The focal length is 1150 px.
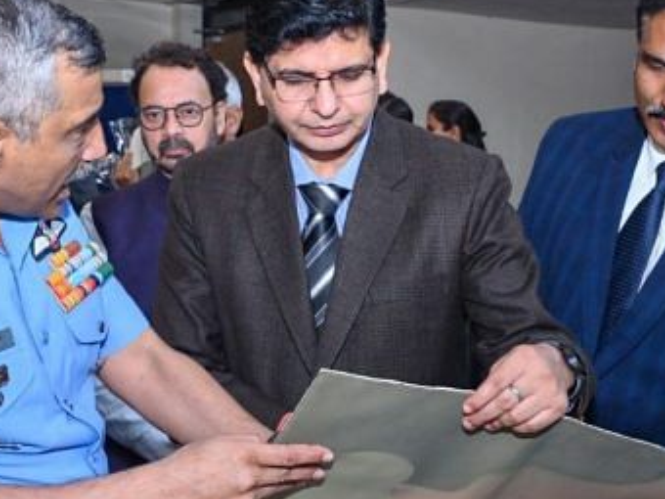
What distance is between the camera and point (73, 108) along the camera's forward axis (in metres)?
1.32

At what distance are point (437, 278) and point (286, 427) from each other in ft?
1.41

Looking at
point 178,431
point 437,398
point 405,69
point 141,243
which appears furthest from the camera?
point 405,69

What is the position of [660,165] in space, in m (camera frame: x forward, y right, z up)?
(1.86, 0.53, 0.14)

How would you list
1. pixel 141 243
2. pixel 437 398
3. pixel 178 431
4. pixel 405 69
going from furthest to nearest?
pixel 405 69
pixel 141 243
pixel 178 431
pixel 437 398

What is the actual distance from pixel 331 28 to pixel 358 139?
7.8 inches

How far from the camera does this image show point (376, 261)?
1617mm

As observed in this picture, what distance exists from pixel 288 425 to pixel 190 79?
1.76 metres

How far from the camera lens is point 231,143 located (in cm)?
179

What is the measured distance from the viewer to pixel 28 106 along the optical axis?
1282 mm

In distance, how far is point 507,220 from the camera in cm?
166

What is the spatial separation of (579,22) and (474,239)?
25.4ft

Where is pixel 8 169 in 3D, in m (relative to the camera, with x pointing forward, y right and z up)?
(1.31, -0.37, 0.09)

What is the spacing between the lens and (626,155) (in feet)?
6.33

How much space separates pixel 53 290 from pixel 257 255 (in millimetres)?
316

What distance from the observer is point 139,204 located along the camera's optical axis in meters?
2.60

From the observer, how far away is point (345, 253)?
5.31 feet

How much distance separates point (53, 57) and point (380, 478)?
62cm

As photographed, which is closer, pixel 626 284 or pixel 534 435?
pixel 534 435

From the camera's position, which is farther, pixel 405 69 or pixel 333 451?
pixel 405 69

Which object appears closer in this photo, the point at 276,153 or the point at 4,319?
the point at 4,319

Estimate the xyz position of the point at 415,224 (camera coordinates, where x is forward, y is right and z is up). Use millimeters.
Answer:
(1629, 118, 36)

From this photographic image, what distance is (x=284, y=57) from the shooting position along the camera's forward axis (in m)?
1.55
